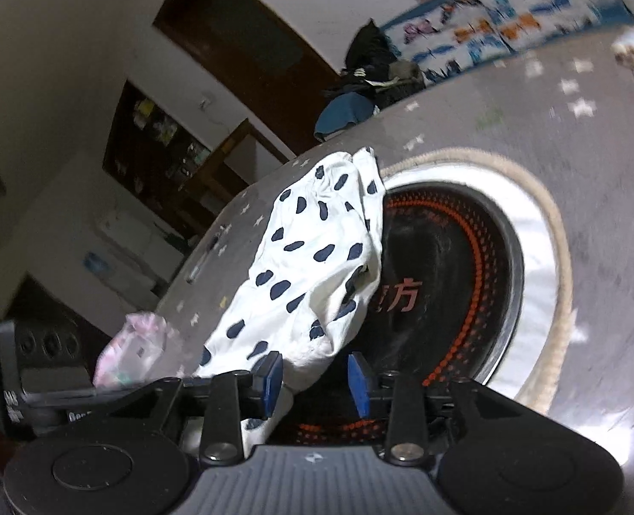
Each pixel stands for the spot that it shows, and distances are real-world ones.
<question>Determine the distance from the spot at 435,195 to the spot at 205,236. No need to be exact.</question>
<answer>~0.6 m</answer>
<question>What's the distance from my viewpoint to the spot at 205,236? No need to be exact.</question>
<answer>~0.7 m</answer>
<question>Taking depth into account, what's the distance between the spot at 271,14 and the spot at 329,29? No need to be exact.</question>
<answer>~0.4 m</answer>
